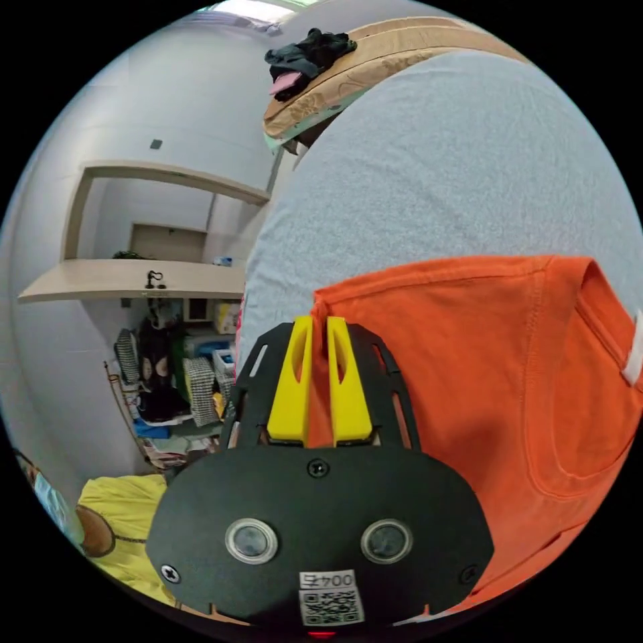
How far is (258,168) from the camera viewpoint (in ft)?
5.759

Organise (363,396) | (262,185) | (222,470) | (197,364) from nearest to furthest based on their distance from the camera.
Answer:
1. (222,470)
2. (363,396)
3. (197,364)
4. (262,185)

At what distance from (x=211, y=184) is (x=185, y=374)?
6.798 feet

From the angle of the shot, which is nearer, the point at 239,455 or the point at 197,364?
the point at 239,455

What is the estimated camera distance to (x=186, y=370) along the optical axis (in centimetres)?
120.9

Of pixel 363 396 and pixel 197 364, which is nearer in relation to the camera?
pixel 363 396

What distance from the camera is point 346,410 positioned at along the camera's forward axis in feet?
0.228

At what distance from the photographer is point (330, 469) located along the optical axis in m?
0.045

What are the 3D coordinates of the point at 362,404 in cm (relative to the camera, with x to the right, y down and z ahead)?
(1.6, 3.1, 7.2)

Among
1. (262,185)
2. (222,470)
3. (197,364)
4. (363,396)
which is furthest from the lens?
(262,185)

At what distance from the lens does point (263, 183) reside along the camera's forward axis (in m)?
1.901

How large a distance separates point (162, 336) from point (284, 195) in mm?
1740

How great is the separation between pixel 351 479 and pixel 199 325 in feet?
6.570

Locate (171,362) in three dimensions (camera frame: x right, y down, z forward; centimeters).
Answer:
(-138.6, 31.3, 135.9)

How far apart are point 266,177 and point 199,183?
0.841 metres

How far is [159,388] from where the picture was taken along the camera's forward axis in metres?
1.330

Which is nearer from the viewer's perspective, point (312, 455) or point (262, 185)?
point (312, 455)

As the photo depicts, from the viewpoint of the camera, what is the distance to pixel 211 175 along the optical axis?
4.776 ft

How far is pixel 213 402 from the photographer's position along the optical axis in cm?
138.8

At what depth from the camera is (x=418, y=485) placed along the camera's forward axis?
0.128 feet

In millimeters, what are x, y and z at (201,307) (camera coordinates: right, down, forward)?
(-1176, -197, 1571)

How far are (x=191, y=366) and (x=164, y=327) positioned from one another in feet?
1.745
